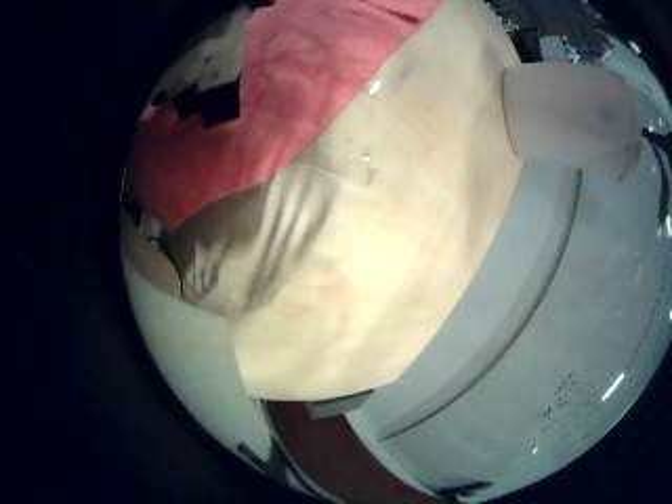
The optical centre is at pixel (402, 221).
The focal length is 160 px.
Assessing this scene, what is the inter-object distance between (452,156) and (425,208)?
5.9 centimetres

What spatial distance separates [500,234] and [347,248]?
2.361ft

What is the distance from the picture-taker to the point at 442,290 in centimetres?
21.5

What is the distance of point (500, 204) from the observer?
0.247 meters

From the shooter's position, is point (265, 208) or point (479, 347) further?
point (479, 347)

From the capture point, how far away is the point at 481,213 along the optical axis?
0.212 metres

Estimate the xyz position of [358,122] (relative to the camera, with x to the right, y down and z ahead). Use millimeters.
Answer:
(-28, -62, 87)

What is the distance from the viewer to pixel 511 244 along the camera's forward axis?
0.599m

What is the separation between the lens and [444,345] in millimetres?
620

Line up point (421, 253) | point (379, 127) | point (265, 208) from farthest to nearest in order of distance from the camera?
point (421, 253) → point (379, 127) → point (265, 208)

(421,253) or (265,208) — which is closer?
(265,208)

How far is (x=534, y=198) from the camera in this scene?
58.0cm

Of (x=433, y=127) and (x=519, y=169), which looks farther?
(x=519, y=169)

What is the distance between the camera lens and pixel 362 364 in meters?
0.172

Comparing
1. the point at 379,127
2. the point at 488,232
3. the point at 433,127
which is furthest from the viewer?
the point at 488,232

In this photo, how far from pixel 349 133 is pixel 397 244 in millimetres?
95

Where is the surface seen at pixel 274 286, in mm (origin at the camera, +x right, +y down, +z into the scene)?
(-90, 45, 85)

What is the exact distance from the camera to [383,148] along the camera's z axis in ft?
0.336

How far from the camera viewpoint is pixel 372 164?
102mm

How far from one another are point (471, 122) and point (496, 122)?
0.068m

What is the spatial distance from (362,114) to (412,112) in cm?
4.1

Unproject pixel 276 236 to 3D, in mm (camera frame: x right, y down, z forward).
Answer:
(-78, 9, 79)

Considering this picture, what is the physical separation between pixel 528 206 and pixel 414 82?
0.743 meters
